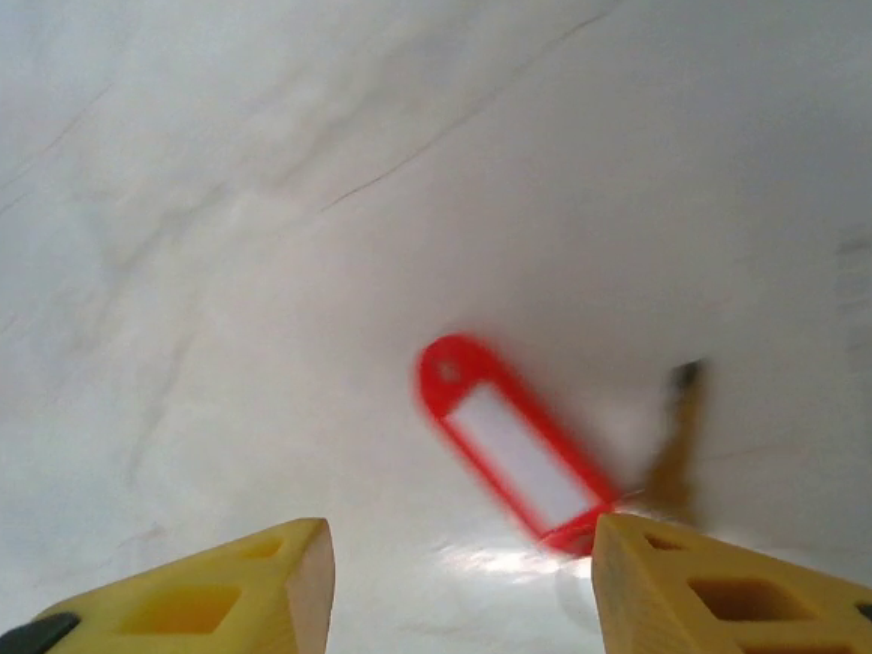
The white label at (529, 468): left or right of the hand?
That's right.
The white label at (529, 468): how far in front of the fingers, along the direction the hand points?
Estimated 2.1 centimetres.
